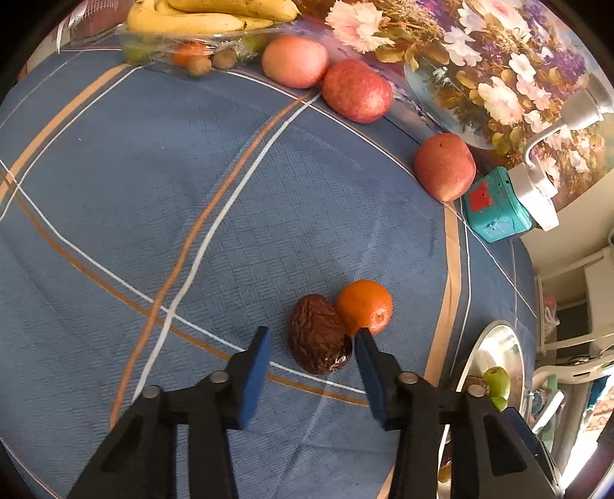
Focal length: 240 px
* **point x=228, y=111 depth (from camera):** 15.6 cm.
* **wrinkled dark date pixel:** x=319, y=339
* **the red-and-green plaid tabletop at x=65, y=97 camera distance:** Red-and-green plaid tabletop not visible.
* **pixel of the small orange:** x=365, y=312
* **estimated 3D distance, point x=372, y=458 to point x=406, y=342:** 9.6 cm.
